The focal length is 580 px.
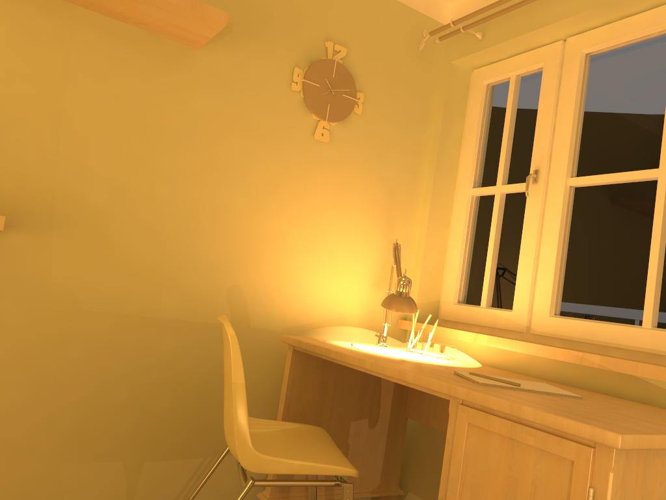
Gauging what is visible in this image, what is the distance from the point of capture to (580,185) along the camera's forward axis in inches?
88.4

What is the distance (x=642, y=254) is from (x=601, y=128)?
530 millimetres

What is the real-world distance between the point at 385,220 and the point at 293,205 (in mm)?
486

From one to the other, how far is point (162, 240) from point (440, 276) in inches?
52.4

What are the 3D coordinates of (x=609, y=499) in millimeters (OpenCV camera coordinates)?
(531, 478, 1106)

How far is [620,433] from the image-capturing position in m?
1.09

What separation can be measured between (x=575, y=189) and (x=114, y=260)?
69.1 inches

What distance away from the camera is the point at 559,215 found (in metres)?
2.27

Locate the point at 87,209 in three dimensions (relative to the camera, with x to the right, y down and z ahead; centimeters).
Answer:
(-84, -14, 198)

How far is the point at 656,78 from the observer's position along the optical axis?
2059mm

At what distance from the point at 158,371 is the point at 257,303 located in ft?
1.50

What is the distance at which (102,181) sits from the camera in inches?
78.9

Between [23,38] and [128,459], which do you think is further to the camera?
[128,459]

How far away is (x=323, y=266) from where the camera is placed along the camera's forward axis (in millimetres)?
2485

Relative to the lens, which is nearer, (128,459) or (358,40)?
(128,459)

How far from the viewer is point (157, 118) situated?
2.10 m

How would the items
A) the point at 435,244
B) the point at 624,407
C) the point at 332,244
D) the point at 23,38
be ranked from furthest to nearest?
1. the point at 435,244
2. the point at 332,244
3. the point at 23,38
4. the point at 624,407

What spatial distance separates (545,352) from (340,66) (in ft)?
4.71

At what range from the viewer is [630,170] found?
6.83 feet

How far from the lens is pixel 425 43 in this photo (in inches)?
109

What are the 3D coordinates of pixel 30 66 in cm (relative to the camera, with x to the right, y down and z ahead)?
(-99, -60, 188)

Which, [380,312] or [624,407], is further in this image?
[380,312]

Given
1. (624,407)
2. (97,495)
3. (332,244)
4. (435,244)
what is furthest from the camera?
(435,244)
